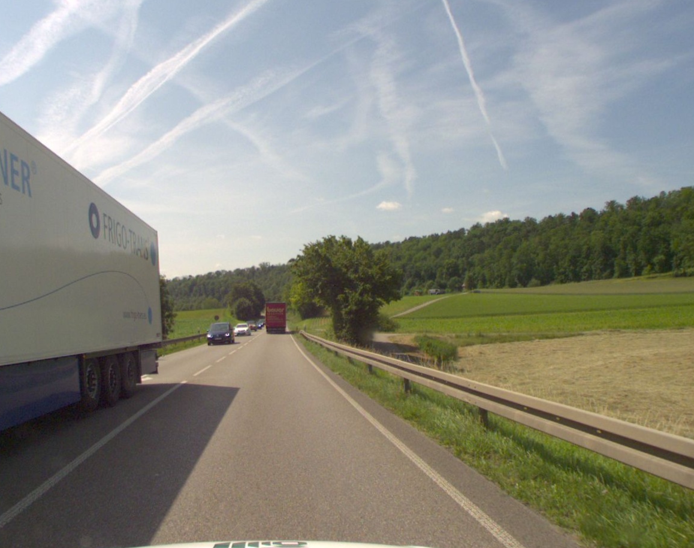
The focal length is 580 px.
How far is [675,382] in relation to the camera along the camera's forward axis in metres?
34.8

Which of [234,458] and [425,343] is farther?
[425,343]

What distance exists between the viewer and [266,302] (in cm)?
7106

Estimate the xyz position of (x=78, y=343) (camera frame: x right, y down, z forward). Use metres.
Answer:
(-4.21, 1.05, 8.44)

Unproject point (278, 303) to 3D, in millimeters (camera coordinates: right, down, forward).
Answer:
(-8922, 3628, 71489)

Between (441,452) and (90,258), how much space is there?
6396 mm

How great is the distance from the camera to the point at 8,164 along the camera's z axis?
6475 mm

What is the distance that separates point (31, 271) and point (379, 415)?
18.7 feet

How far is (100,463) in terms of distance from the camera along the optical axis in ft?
19.1

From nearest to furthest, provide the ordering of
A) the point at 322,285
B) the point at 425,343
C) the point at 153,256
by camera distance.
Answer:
the point at 153,256 → the point at 322,285 → the point at 425,343

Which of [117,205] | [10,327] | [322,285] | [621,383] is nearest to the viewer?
[10,327]

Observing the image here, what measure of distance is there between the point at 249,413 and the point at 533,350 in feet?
191

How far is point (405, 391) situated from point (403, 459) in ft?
16.4

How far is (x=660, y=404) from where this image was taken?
27.7 m

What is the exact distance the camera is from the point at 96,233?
384 inches

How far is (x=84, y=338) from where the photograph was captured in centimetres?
870

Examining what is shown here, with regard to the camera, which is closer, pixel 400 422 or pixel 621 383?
pixel 400 422

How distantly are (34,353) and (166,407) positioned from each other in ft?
11.8

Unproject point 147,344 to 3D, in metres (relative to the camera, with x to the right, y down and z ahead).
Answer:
(-4.81, 1.65, 13.11)

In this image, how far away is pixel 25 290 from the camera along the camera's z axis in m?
6.66

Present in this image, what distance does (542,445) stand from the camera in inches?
257

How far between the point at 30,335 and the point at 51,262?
1233 mm

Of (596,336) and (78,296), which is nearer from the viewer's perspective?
(78,296)
